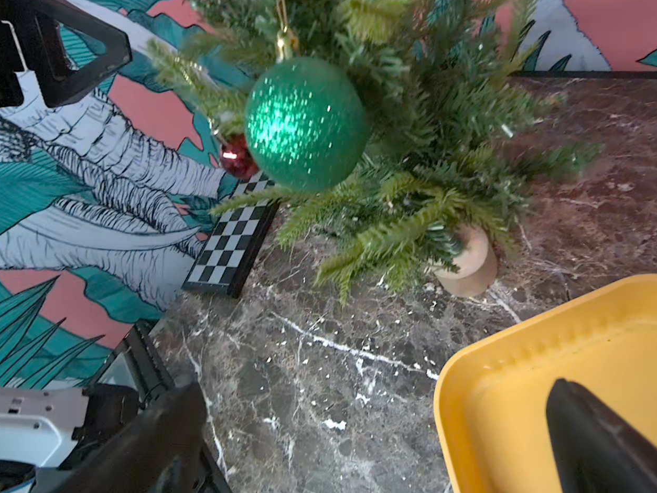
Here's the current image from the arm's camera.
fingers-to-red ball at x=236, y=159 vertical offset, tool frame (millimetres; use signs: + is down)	-13
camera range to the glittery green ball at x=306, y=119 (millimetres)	146
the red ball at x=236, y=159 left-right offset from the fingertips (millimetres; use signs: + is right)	-85
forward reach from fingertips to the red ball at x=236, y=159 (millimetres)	144
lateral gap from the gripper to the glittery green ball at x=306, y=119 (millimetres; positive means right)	-27
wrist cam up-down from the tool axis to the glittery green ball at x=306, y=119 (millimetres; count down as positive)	-52
